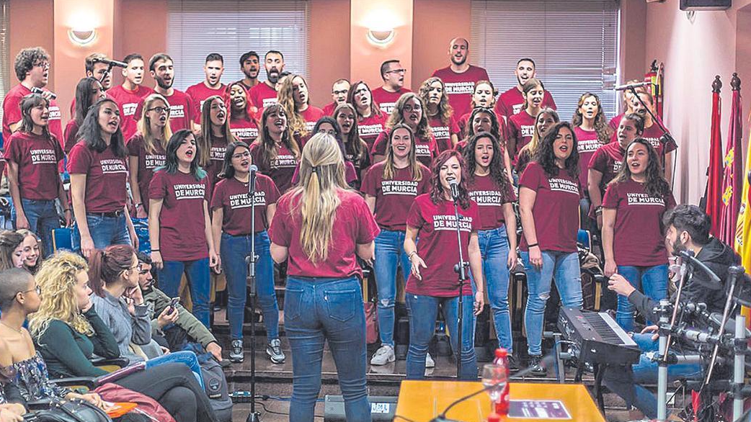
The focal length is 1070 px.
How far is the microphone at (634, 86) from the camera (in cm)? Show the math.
Edge pixels: (614, 88), (650, 83)
Real size across the view ≈ 27.0 cm
Size in the image = √((650 - 614)² + (88 - 83)²) = 36 px
Depth = focal length × real size / size in the image = 1070 × 27.0 / 36 = 802.5 cm
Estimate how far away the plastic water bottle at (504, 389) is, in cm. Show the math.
Edge pixels: (501, 348), (502, 415)
Real size across the view ≈ 21.8 cm
Size in the image = √((502 - 501)² + (415 - 348)²) = 67 px
Depth = focal length × real size / size in the image = 1070 × 21.8 / 67 = 348.1 cm
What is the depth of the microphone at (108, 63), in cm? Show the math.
Edge pixels: (92, 60), (127, 65)
Real size across the view ≈ 27.6 cm
Size in the image = √((127 - 92)² + (65 - 60)²) = 35 px
Depth = focal length × real size / size in the image = 1070 × 27.6 / 35 = 843.8 cm
